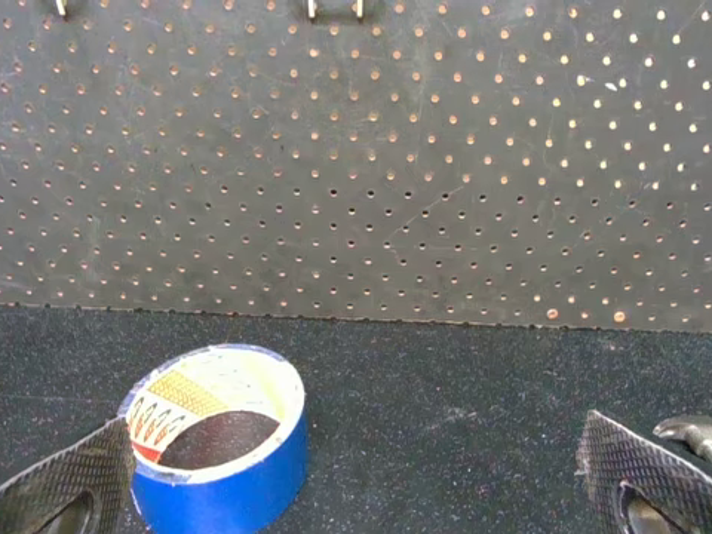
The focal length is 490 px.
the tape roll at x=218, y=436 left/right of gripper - left
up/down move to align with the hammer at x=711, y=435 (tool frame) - down: 132 millimeters
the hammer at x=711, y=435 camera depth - 267 millimeters
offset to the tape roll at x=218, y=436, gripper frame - left: 82 millimeters, down: 144 millimeters and forward: 127 millimeters
